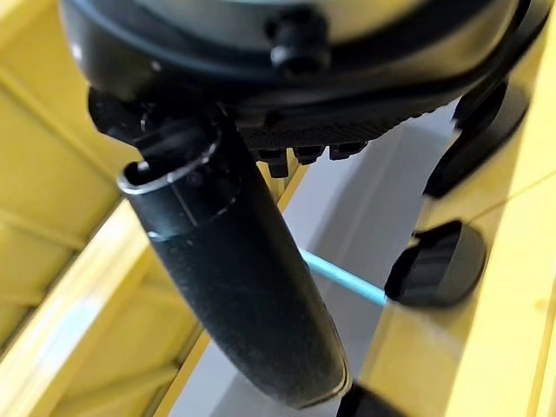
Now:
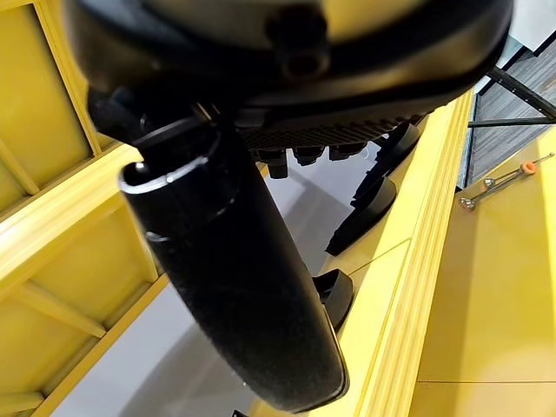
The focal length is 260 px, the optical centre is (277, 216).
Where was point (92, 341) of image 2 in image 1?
hidden
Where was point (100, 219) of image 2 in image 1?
hidden
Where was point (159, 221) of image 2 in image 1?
on the gripper
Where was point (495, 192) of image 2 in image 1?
out of view
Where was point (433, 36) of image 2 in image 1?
on the gripper
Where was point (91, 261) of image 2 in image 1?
hidden
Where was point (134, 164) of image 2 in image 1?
on the gripper
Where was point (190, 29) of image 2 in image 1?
on the gripper
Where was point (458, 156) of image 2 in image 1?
out of view
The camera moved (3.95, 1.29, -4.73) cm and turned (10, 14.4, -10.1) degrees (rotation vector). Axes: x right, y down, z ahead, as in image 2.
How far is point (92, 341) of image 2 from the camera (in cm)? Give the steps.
Match in image 1: hidden, so can't triangulate
Estimated depth ≈ 51.4 cm
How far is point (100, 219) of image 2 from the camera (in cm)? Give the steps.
Match in image 1: hidden, so can't triangulate
Estimated depth ≈ 29.7 cm
